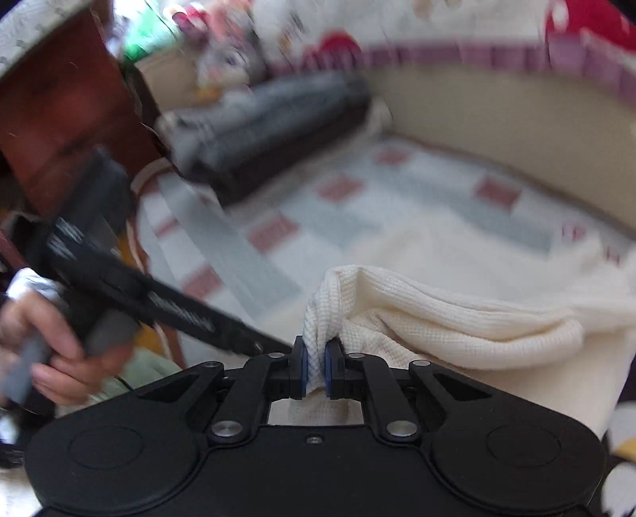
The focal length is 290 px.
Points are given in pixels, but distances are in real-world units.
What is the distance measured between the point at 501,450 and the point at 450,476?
14 millimetres

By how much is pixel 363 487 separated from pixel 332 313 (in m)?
0.089

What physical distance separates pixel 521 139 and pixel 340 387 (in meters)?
0.457

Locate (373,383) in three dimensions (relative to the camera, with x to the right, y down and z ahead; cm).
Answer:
(1.7, 3.0, 7.7)

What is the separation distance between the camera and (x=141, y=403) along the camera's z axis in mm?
60

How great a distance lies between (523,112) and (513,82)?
4.7cm

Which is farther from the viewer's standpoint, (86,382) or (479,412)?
(86,382)

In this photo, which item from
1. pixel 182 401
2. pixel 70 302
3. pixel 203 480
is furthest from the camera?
pixel 70 302

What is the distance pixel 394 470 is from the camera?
45 millimetres

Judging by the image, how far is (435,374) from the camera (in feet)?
0.269

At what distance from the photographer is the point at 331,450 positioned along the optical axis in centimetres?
5.1

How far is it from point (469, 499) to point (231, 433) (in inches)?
1.94

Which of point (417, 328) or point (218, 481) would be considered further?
point (417, 328)

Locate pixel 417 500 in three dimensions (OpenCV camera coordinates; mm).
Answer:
(18, 38, 37)

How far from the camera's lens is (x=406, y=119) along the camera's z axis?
50.4cm

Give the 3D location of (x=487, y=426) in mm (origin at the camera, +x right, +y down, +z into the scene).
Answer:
(40, 34, 51)

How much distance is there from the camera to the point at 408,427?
56 mm

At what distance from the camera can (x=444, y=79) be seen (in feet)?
1.232

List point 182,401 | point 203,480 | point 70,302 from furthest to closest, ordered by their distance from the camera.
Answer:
1. point 70,302
2. point 182,401
3. point 203,480

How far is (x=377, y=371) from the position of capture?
85 millimetres

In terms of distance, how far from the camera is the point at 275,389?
9.3 centimetres

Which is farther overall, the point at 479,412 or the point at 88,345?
the point at 88,345

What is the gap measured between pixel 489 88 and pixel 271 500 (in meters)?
0.507
